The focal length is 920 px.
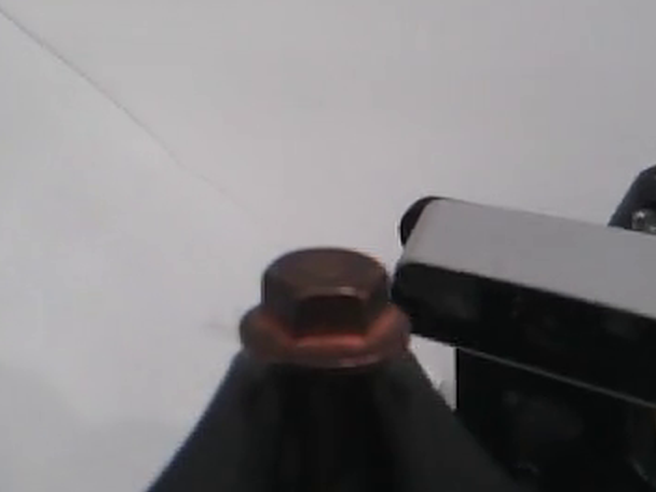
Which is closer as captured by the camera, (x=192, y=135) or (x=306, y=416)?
(x=306, y=416)

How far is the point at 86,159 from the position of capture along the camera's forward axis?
602mm

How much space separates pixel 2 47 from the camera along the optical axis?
24.88 inches

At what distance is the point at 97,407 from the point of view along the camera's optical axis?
0.47m

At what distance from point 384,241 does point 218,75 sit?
0.17 metres

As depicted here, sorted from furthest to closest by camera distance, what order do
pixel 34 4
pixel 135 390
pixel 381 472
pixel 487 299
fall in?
1. pixel 34 4
2. pixel 135 390
3. pixel 487 299
4. pixel 381 472

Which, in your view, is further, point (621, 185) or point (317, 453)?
point (621, 185)

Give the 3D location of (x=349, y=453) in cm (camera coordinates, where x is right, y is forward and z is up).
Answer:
(0.2, 10.7, -2.3)

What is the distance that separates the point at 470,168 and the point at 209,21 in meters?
0.20

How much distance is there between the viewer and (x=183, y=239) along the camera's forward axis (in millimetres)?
609

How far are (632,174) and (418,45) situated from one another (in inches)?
6.30

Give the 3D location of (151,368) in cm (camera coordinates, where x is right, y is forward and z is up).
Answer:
(-9.6, 50.7, -6.6)

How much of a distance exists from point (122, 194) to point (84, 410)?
0.596 feet

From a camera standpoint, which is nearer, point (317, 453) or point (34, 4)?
point (317, 453)

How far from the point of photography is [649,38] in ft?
1.83

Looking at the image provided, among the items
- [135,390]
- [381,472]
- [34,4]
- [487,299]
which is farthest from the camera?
[34,4]

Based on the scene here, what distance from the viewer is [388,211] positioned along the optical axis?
2.120ft

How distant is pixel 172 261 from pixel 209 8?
17.6 cm

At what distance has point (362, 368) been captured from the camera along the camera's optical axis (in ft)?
0.34

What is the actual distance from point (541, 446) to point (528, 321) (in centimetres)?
4.7

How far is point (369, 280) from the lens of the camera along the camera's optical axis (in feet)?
0.35

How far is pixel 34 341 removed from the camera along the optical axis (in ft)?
1.52

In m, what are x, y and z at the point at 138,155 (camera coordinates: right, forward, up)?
(-0.134, 0.645, 0.064)
